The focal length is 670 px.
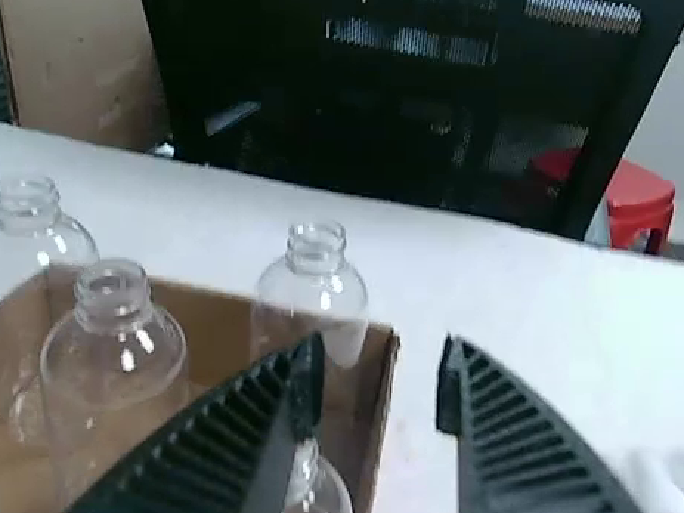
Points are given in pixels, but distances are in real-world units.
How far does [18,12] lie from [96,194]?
24.87 inches

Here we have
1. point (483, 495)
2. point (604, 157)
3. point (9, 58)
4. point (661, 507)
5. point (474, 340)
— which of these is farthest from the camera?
point (9, 58)

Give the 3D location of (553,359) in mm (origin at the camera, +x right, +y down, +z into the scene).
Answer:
(116, 57, 368)

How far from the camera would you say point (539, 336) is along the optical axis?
385 millimetres

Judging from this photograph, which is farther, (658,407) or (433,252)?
(433,252)

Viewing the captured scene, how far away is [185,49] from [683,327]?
45.9cm

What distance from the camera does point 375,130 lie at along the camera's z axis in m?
0.615

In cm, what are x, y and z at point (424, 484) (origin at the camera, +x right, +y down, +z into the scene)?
(3.5, 9.7, 29.0)

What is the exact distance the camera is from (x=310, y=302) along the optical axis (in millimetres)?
250

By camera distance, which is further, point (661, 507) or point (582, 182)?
point (582, 182)

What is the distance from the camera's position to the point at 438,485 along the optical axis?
0.952 feet

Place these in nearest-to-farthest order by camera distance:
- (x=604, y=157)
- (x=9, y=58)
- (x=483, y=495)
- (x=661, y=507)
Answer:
(x=483, y=495)
(x=661, y=507)
(x=604, y=157)
(x=9, y=58)

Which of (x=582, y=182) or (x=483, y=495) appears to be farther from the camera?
(x=582, y=182)

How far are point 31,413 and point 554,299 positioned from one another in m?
0.296

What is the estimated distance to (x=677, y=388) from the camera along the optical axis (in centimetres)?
35.8

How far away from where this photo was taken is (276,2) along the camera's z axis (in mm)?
552

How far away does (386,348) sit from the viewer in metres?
0.281

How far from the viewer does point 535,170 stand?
2.013 ft

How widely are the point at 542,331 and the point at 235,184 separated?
253 millimetres

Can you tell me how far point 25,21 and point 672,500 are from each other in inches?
39.77

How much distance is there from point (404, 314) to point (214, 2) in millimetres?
339

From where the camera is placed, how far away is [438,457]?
0.303 metres

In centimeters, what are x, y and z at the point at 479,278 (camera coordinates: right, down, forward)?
(8.8, 1.4, 43.0)
